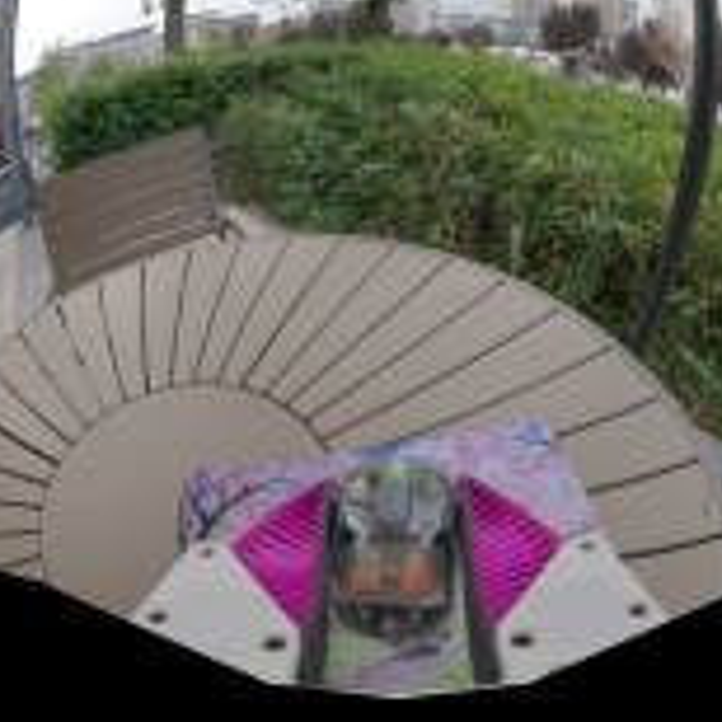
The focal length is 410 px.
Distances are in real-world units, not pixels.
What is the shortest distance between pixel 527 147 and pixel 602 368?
163.4 centimetres

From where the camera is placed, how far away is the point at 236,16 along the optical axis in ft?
12.551

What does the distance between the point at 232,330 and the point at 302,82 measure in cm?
304.4

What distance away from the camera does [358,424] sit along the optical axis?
310 millimetres

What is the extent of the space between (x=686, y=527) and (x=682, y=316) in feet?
4.168

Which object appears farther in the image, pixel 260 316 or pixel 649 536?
pixel 260 316

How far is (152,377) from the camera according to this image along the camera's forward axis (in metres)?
0.354

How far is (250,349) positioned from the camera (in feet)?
1.244

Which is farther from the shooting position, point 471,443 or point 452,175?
point 452,175

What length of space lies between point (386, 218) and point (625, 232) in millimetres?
1217

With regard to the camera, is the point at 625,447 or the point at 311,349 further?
the point at 311,349

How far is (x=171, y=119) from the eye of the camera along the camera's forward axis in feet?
8.916

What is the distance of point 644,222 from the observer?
41.95 inches

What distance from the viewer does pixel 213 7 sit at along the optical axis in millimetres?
3522

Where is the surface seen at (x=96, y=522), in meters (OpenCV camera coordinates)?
(-0.202, 0.125, 0.240)

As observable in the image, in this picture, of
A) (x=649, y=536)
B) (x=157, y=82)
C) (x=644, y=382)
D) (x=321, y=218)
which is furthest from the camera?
(x=157, y=82)

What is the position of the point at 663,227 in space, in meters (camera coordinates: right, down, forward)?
(0.971, -0.417, 1.006)

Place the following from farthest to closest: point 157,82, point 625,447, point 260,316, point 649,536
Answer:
point 157,82 → point 260,316 → point 625,447 → point 649,536

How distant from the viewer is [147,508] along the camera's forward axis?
25.4 cm

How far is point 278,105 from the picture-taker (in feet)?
7.236

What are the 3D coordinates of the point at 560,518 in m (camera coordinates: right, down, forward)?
(0.127, 0.106, 0.232)

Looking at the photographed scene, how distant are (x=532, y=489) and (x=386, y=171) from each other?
2027mm

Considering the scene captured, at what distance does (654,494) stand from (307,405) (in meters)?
0.278
